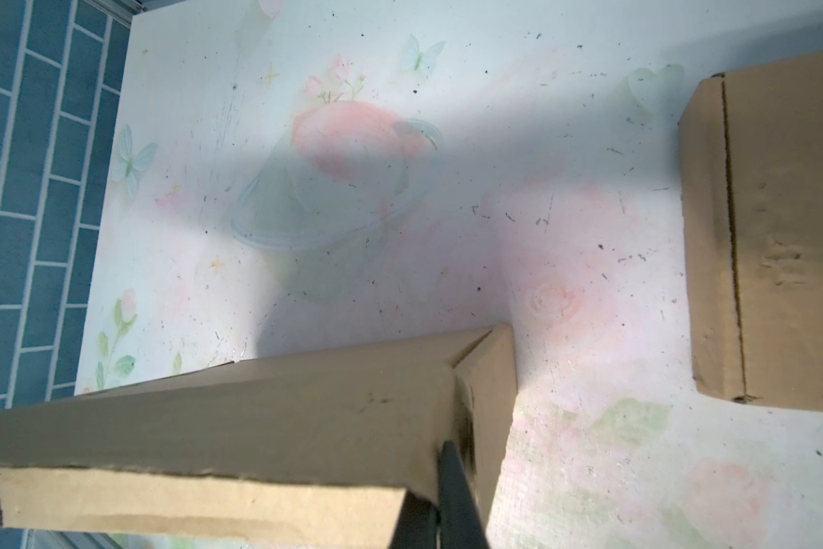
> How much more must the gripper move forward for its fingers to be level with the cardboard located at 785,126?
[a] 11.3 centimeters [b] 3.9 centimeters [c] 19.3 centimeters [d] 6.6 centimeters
a
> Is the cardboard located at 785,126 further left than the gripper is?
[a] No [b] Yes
a
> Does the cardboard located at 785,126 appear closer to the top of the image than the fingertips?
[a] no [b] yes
b
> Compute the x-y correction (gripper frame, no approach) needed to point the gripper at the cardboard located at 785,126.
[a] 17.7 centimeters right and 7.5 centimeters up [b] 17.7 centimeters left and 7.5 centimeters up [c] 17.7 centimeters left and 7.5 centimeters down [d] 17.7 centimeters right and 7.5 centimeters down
a
